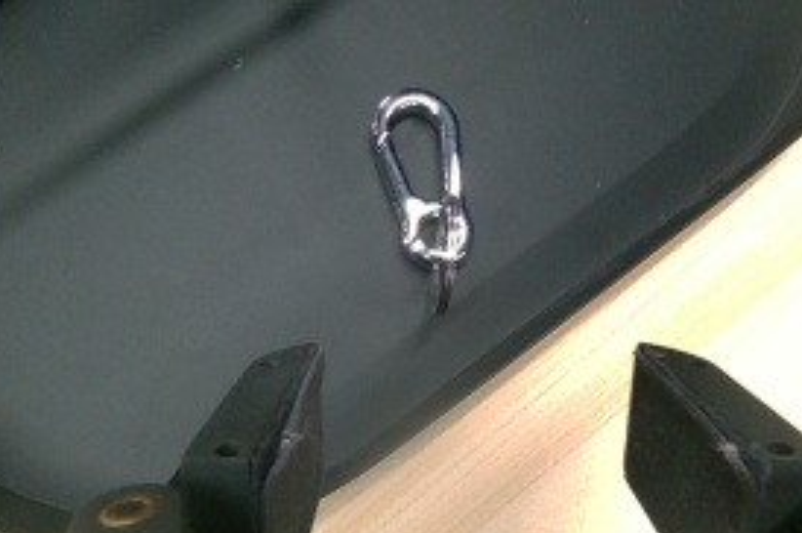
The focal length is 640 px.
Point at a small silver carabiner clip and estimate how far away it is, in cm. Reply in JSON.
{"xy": [440, 215], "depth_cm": 17.2}
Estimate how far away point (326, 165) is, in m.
0.169
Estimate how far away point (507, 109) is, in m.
0.179
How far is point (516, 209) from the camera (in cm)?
17.7
